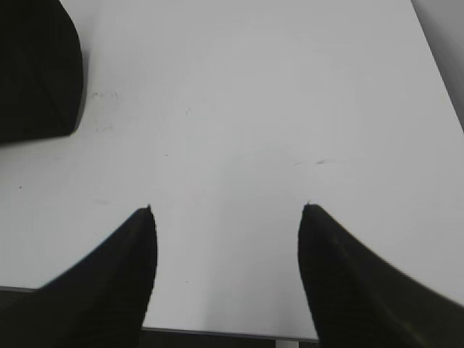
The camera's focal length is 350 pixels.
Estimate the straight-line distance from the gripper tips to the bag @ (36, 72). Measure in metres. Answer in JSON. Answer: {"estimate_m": 0.316}
